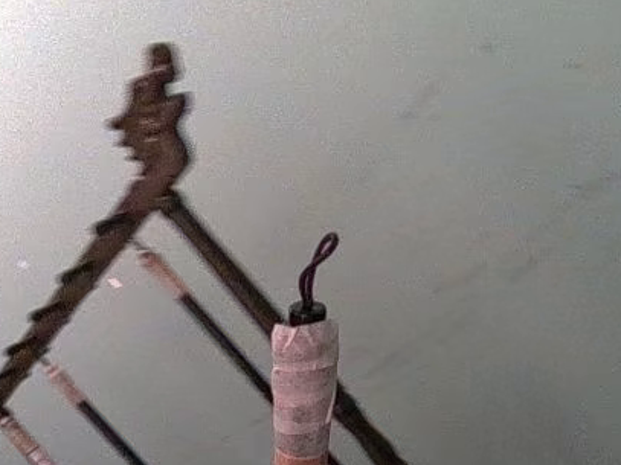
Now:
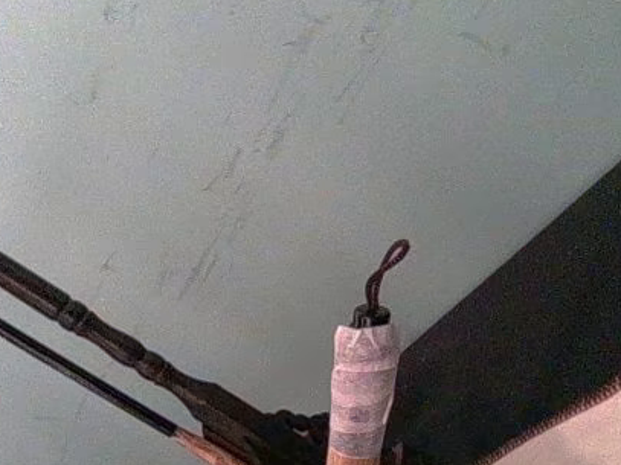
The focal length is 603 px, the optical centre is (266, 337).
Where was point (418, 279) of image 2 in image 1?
[619, 431]
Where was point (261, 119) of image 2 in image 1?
[519, 244]
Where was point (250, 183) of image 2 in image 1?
[483, 296]
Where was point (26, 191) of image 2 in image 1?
[258, 240]
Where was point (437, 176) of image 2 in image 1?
out of view
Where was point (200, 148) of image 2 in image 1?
[446, 252]
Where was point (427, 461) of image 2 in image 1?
out of view
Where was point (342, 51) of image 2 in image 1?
out of view
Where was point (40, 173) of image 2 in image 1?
[278, 229]
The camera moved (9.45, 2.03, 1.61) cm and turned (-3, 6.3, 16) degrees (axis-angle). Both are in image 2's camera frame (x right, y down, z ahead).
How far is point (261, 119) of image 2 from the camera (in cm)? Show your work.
Match in image 1: (519, 244)
Lens distortion: small
With the camera's turn undone = (519, 244) rotated by (3, -6.3, -16) degrees = (409, 160)
Disparity in x = 409 − 261 = 148 px
Pixels from centre = 409 − 266 = 143 px
Depth = (focal length × move right − pixels from centre × move ahead) / disparity = (603 × 9.45 − 143 × 1.61) / 148 = (5698.35 − 230.23) / 148 = 5468.12 / 148 = 36.9 cm
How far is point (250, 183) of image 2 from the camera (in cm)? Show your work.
Match in image 1: (483, 296)
Lens distortion: small
With the camera's turn undone = (483, 296) rotated by (3, -6.3, -16) degrees = (389, 218)
Disparity in x = 389 − 250 = 139 px
Pixels from centre = 389 − 266 = 123 px
Depth = (focal length × move right − pixels from centre × move ahead) / disparity = (603 × 9.45 − 123 × 1.61) / 139 = (5698.35 − 198.03) / 139 = 5500.32 / 139 = 39.6 cm
